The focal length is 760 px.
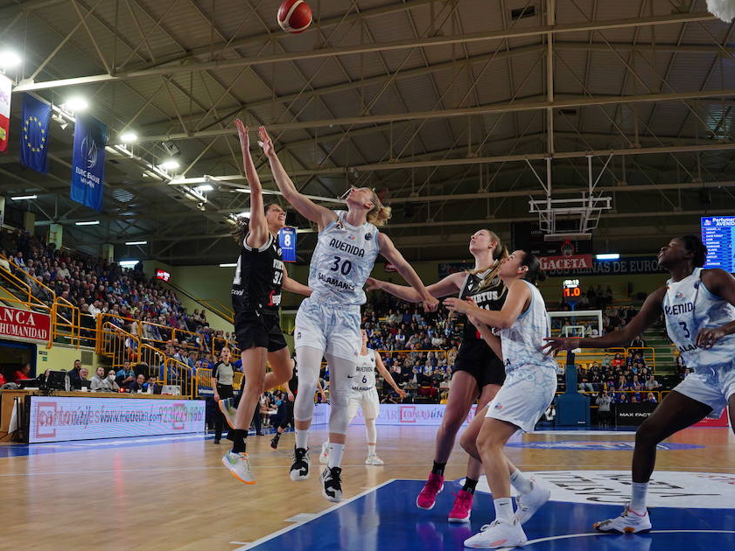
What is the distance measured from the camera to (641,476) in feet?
14.8

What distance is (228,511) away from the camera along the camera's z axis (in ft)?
17.1

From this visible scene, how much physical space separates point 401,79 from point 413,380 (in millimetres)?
11172

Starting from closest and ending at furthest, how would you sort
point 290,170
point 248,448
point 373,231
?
point 373,231 → point 248,448 → point 290,170

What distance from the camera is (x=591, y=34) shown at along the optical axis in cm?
2101

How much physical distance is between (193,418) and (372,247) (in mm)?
14964

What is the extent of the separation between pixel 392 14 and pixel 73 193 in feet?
28.4

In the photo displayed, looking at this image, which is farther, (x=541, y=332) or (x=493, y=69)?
(x=493, y=69)

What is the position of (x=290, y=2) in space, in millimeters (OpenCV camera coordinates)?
(-952, -3303, 9389)

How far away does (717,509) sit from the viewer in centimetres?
547

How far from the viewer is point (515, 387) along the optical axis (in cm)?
436

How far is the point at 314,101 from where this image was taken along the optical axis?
75.7 feet

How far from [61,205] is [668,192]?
89.3ft

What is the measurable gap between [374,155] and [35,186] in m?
13.2

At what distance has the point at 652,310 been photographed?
4745mm

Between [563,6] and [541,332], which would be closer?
[541,332]

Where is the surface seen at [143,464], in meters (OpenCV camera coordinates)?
(-2.84, 2.41, 9.38)

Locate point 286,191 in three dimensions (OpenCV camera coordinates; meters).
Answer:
(-0.55, -0.56, 5.18)

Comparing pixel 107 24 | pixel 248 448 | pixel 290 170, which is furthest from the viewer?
pixel 290 170

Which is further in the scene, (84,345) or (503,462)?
(84,345)

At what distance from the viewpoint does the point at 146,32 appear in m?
17.8

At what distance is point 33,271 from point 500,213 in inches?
842

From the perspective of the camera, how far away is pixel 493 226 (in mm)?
36110
